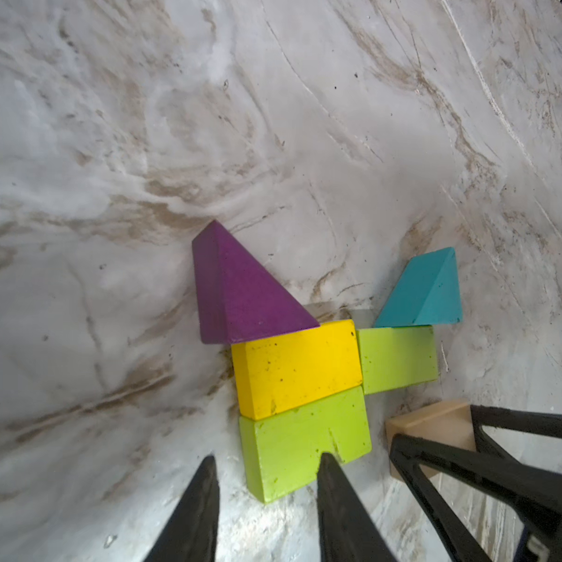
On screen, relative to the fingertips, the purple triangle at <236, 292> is higher.
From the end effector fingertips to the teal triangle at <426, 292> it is 12.2cm.
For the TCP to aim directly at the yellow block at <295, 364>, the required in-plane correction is 1.2cm right and 0.1cm up.
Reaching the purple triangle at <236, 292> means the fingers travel 1.1cm left, 3.8cm up and 3.6cm forward.
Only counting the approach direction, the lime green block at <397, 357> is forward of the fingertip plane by 7.2cm.
